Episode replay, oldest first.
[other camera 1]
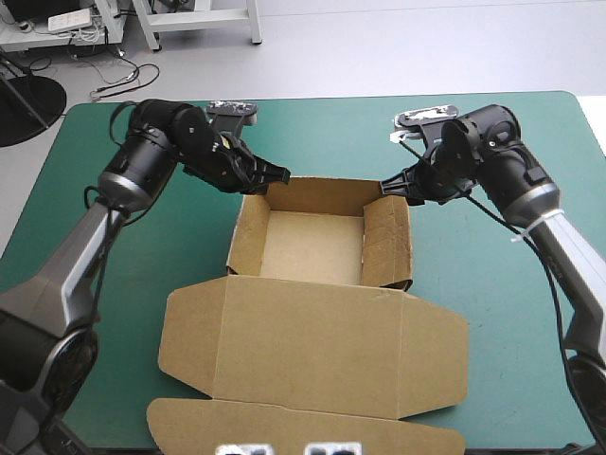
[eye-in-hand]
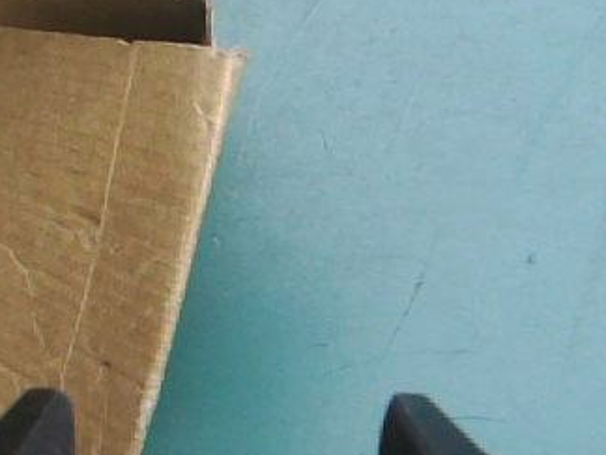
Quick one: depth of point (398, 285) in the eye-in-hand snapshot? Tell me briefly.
The depth is 12.0 inches.
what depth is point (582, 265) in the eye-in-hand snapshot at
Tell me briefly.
Around 12.3 inches.
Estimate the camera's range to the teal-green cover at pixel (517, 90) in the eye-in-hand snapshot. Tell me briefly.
About 12.2 inches.
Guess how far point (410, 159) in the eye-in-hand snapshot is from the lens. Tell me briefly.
Somewhere near 12.0 inches.
